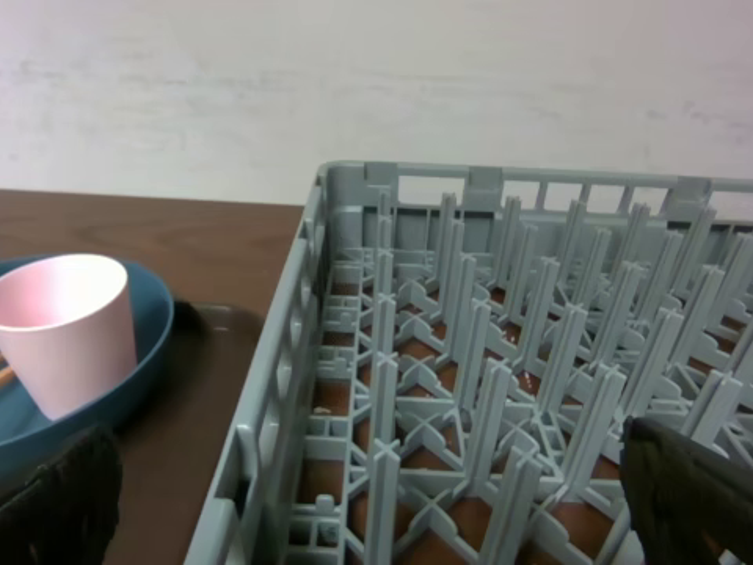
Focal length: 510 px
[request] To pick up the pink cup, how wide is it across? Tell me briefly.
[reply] Looks like 0.072 metres.
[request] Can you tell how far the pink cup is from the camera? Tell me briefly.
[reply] It's about 0.259 metres away.
